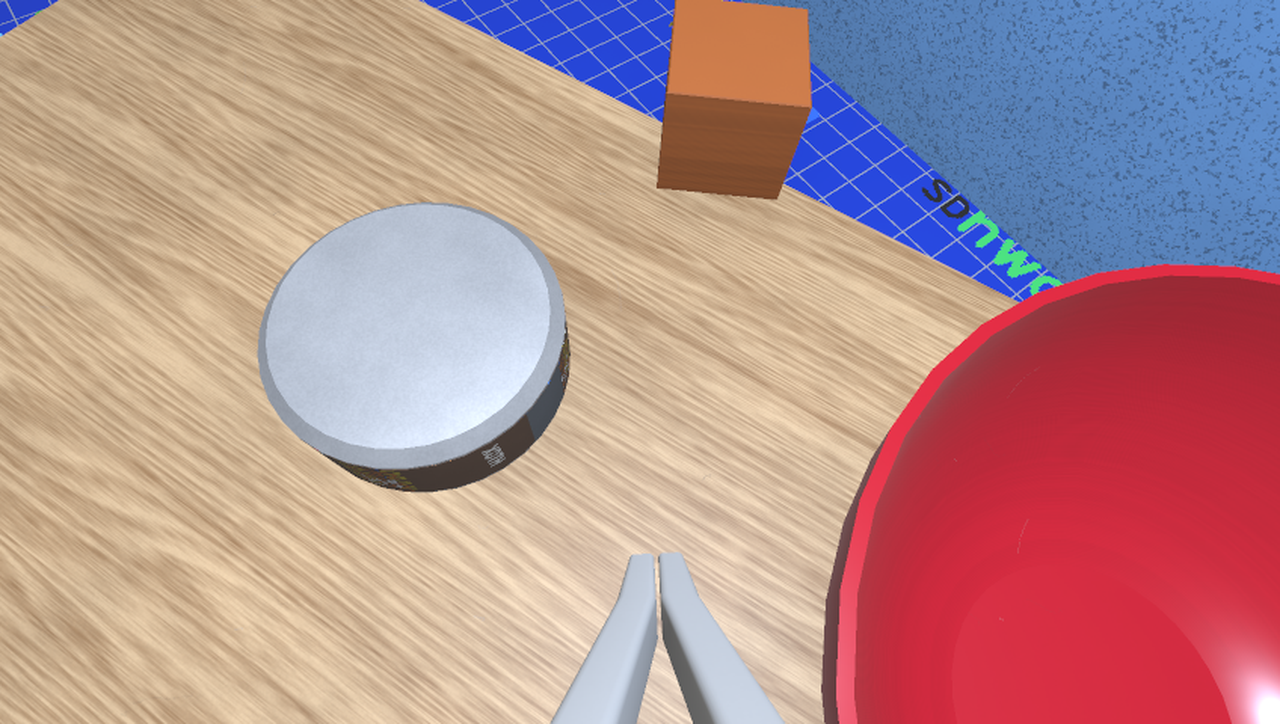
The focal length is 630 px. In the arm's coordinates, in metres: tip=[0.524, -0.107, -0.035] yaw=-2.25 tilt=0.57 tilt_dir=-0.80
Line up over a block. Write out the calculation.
Block: at (734, 97)
Spot straight below the gripper: (642, 597)
Gap right in the picture ~ 0.033 m
Gap up in the picture ~ 0.145 m
Picture right, in the arm's axes = (cos(yaw), sin(yaw)) = (cos(-2.25), sin(-2.25)) = (-0.628, -0.778)
Picture up, in the arm's axes = (-sin(yaw), cos(yaw)) = (0.778, -0.628)
Move = gap right * picture right + gap up * picture up = 0.033 * (-0.628, -0.778) + 0.145 * (0.778, -0.628) = (0.092, -0.117) m
Goal = tip + move = (0.524, -0.107) + (0.092, -0.117) = (0.616, -0.224) m
Length of the move = sqrt(0.092**2 + (-0.117)**2) = 0.149 m
Already lined up (within 0.02 m)? 0.149 >= 0.02, so no
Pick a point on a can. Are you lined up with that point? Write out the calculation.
Can: at (417, 346)
Spot straight below the gripper: (642, 597)
Gap right in the picture ~ -0.061 m
Gap up in the picture ~ 0.064 m
Picture right, in the arm's axes = (cos(yaw), sin(yaw)) = (cos(-2.25), sin(-2.25)) = (-0.628, -0.778)
Picture up, in the arm's axes = (-sin(yaw), cos(yaw)) = (0.778, -0.628)
Move = gap right * picture right + gap up * picture up = -0.061 * (-0.628, -0.778) + 0.064 * (0.778, -0.628) = (0.088, 0.007) m
Goal = tip + move = (0.524, -0.107) + (0.088, 0.007) = (0.612, -0.100) m
Length of the move = sqrt(0.088**2 + 0.007**2) = 0.088 m
Lined up (within 0.02 m)? 0.088 >= 0.02, so no
